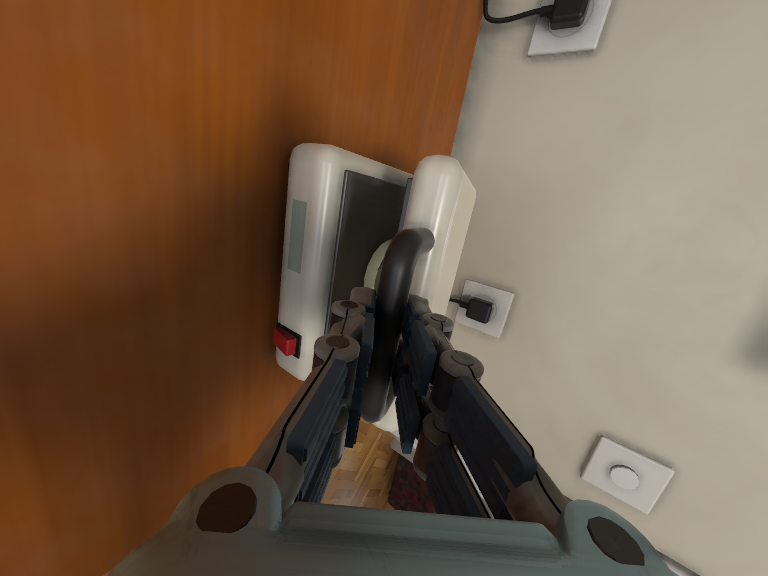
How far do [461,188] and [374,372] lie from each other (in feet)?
0.39

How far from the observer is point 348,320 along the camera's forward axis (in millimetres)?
115

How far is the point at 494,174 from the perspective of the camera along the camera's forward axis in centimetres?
46.1

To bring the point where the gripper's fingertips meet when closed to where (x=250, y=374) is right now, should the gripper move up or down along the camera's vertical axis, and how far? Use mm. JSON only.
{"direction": "down", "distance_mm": 50}

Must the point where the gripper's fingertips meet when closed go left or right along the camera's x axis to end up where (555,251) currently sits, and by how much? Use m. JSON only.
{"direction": "right", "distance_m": 0.259}

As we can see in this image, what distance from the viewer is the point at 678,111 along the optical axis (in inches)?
13.35

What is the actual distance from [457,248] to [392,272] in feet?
0.45

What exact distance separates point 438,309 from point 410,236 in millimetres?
115

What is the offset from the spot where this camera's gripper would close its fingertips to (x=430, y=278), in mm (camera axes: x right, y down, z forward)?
(29, -36, 32)

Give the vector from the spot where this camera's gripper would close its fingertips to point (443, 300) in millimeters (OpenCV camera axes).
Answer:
(54, -19, 112)

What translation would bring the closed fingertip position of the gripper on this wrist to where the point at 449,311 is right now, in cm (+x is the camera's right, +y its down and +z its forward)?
(12.4, 1.5, 39.4)

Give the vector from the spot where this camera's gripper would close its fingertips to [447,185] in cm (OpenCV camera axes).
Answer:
(3.6, -8.8, 1.5)

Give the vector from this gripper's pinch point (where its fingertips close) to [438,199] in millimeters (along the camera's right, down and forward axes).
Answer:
(31, -81, 17)

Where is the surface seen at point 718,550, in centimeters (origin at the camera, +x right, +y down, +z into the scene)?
(44.5, 35.0, 37.9)

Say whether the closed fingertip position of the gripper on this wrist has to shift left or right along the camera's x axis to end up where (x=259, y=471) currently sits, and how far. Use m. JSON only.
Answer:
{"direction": "left", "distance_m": 0.021}

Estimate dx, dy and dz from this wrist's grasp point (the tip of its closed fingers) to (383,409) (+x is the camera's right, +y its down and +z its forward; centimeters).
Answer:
(0.0, 3.8, 1.3)

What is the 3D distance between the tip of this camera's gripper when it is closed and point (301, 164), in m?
0.15

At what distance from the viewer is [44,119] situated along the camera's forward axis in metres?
0.12

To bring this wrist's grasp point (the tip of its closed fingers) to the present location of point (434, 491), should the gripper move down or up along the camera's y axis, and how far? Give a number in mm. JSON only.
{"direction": "down", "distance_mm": 38}

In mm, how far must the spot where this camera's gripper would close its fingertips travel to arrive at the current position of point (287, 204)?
145
